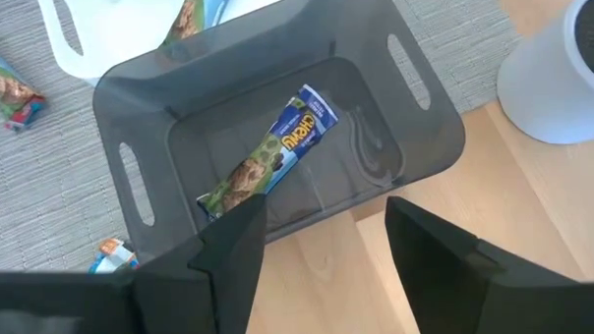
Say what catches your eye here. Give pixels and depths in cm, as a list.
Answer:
- dark bin [322, 171]: 25.6 cm

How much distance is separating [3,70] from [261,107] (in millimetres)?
216

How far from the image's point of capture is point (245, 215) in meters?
0.089

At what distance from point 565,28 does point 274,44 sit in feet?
0.617

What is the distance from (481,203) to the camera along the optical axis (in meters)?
0.250

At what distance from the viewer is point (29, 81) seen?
0.911 ft

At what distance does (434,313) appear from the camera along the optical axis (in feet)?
0.256

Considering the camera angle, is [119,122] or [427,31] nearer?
[119,122]

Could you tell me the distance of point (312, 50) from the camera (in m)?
0.254

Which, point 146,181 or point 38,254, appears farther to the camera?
point 38,254

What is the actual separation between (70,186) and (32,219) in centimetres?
3.8

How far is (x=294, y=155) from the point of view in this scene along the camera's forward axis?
0.238m

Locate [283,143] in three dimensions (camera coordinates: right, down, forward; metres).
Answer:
(-0.010, -0.017, 0.234)

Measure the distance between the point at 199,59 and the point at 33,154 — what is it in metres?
0.176

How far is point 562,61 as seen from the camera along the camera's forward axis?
20.2 centimetres

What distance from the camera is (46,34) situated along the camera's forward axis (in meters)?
0.286

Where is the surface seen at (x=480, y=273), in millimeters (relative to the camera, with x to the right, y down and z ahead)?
(35, 20, 61)
